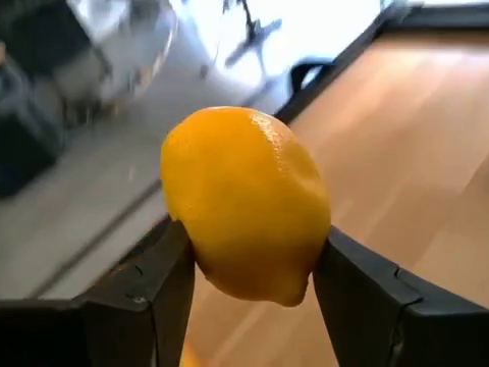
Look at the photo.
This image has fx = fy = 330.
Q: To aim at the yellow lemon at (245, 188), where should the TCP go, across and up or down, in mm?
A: 3 mm to the left and 24 mm up
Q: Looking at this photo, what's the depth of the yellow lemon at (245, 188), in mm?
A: 90 mm
